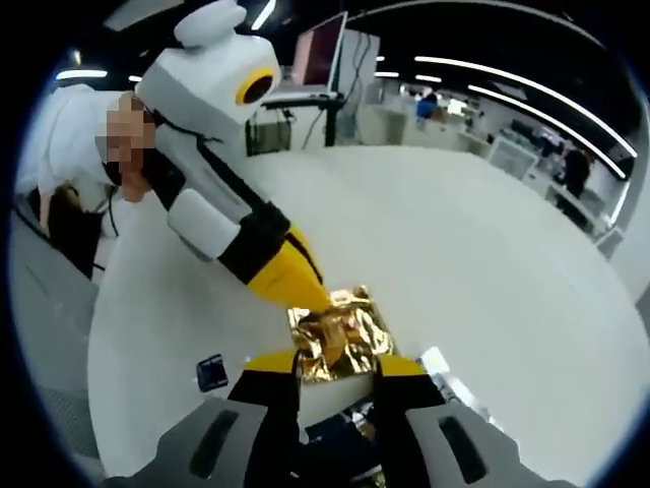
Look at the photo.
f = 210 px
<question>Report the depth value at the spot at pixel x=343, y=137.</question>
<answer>It's about 323.4 cm away.</answer>
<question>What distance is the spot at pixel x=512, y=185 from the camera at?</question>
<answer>Close to 50.3 cm.</answer>
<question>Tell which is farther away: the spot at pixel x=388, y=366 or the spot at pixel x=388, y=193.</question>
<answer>The spot at pixel x=388, y=193, it's more distant.</answer>
